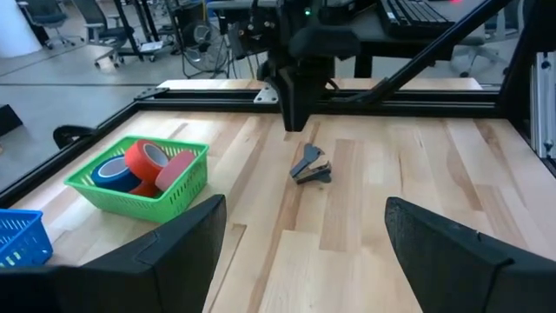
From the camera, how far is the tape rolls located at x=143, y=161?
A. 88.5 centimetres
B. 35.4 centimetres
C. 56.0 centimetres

B

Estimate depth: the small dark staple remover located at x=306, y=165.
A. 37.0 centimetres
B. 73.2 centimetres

A

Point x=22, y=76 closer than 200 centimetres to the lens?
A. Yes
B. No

B

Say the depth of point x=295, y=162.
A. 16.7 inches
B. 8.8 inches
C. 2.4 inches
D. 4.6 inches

A

